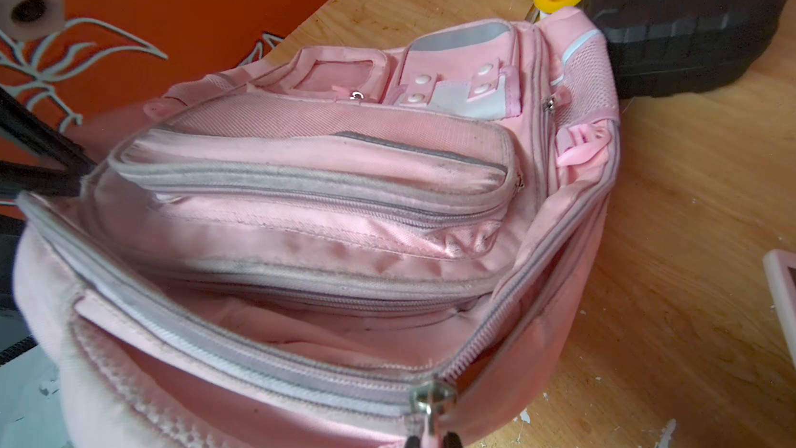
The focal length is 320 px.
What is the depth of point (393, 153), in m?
0.184
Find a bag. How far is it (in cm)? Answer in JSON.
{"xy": [333, 241], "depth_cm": 16.2}
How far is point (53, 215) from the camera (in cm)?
11.7
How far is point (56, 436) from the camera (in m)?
0.372
